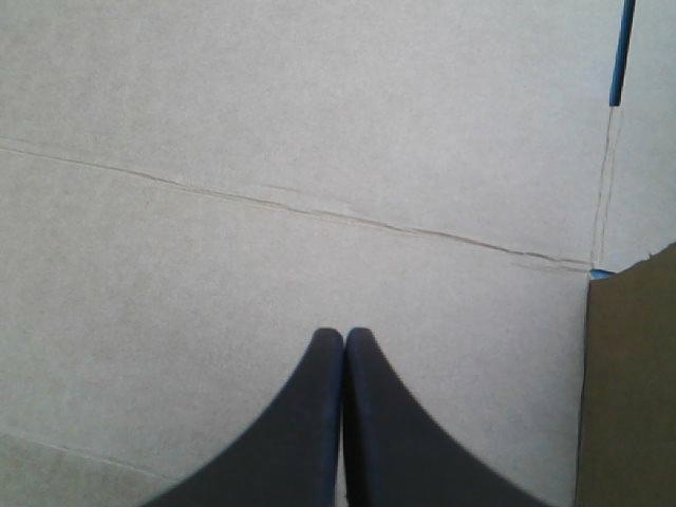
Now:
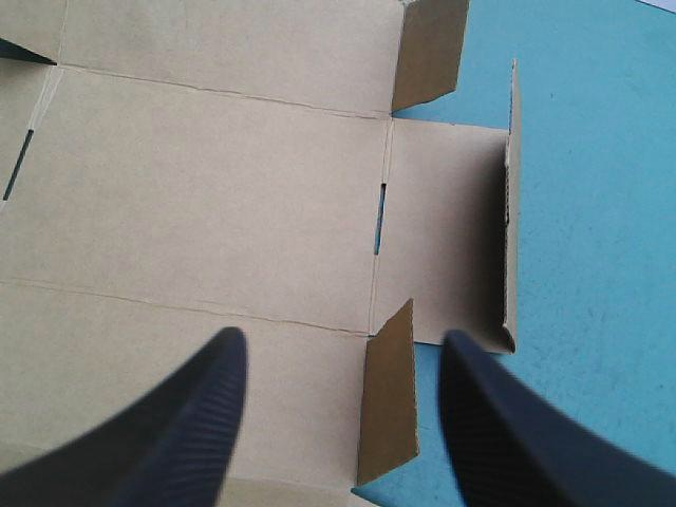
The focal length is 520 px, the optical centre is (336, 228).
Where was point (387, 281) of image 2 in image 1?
[640, 163]
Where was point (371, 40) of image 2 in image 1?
out of view
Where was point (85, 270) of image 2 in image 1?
[78, 123]
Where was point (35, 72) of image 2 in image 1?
out of view
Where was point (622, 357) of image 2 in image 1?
out of view
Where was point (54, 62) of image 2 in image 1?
out of view
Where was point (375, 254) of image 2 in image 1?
[616, 106]
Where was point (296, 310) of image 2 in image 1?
[445, 211]
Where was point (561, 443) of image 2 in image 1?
on the gripper
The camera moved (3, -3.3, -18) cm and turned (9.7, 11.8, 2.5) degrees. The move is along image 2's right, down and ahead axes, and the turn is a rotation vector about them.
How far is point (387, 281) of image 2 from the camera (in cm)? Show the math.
Same point in image 1: (640, 163)
Lens distortion: small
Without the rotation = (640, 163) rotated by (-9.7, -11.8, -2.5) degrees = (507, 244)
Shift in x = 507 - 387 = 120 px
Pixels from centre = 507 - 336 = 171 px
Depth = (focal length · move right - pixels from centre · move ahead) / shift = (520 · 3 - 171 · (-18)) / 120 = (1560 - (-3078)) / 120 = 4638 / 120 = 38.6 cm
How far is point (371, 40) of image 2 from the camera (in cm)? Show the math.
Same point in image 1: out of view, so can't triangulate
Estimated depth ≈ 46.0 cm
